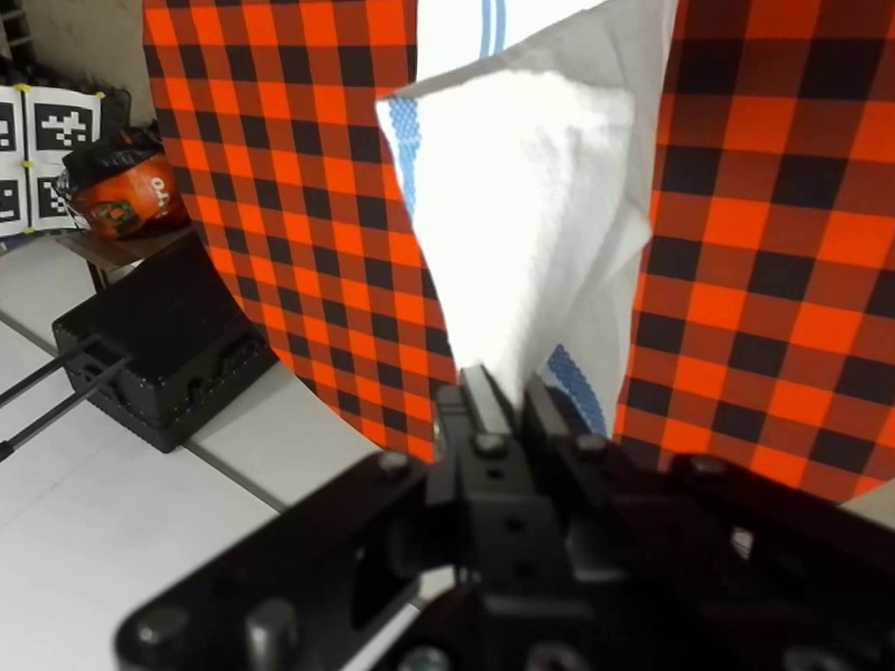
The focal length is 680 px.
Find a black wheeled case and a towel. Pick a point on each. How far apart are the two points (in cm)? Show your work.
Black wheeled case: at (163, 345), depth ≈ 178.0 cm
Towel: at (519, 168), depth ≈ 16.6 cm
Difference across the image ≈ 57.3 cm
Depth difference = 178.0 - 16.6 = 161.4 cm
Total distance = √(difference across the image² + depth difference²) = √(57.3² + 161.4²) = 171.3 cm
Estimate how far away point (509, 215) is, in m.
0.17
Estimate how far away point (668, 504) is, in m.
0.10
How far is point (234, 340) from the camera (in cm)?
186.1
